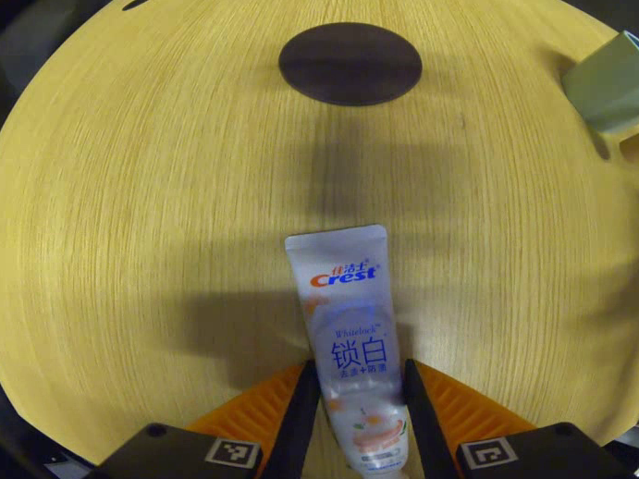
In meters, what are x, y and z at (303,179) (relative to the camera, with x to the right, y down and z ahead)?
(-0.011, -0.046, 0.196)

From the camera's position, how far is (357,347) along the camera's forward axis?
0.131 meters

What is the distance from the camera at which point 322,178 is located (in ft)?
0.643

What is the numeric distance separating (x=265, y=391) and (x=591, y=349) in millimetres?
275

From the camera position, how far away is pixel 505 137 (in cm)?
19.4

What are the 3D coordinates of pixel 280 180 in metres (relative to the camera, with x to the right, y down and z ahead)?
(-0.027, -0.045, 0.197)

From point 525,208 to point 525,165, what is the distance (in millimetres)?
43

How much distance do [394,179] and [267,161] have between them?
0.089m

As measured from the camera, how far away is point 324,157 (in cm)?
19.8

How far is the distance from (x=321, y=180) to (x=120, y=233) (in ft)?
0.547

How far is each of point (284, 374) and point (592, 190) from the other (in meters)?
0.304

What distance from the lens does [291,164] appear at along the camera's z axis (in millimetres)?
198

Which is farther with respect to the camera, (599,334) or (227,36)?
(227,36)

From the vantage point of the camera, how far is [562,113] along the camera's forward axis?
0.647 feet

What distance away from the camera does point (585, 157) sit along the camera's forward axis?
0.620 feet

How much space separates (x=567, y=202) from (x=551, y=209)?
24 mm

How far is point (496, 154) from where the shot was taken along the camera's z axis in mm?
192

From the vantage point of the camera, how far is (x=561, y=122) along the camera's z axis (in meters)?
0.196

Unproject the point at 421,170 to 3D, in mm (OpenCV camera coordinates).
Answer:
(70, -55, 193)

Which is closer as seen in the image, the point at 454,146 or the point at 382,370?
the point at 382,370
